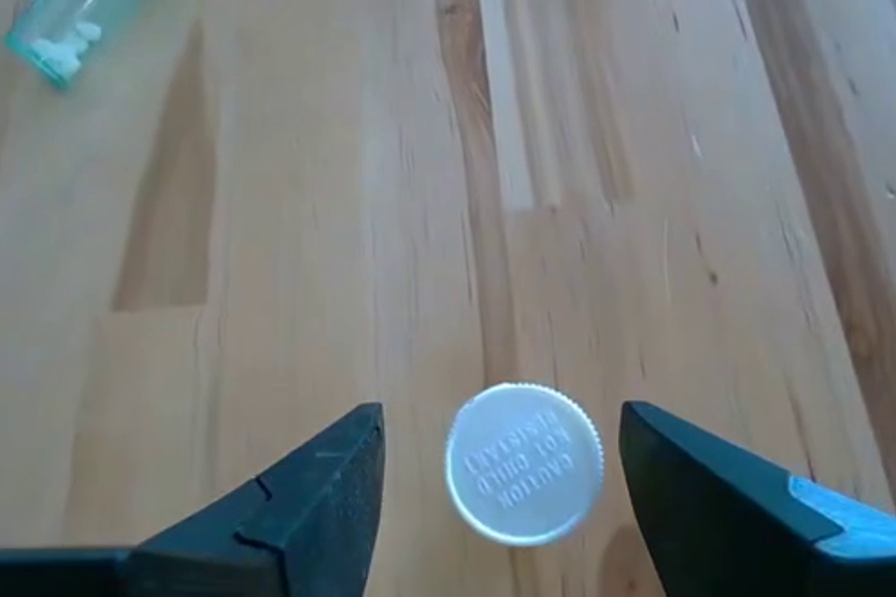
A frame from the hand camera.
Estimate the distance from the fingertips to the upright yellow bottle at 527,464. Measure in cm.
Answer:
1.5 cm
